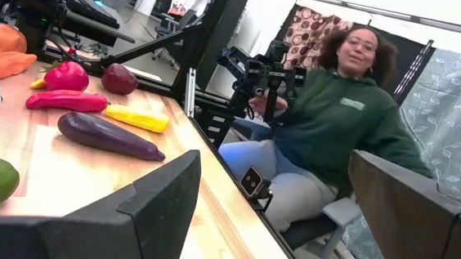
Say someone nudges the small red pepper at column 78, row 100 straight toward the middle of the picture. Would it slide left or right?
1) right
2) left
1)
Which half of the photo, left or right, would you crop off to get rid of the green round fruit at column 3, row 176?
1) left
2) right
1)
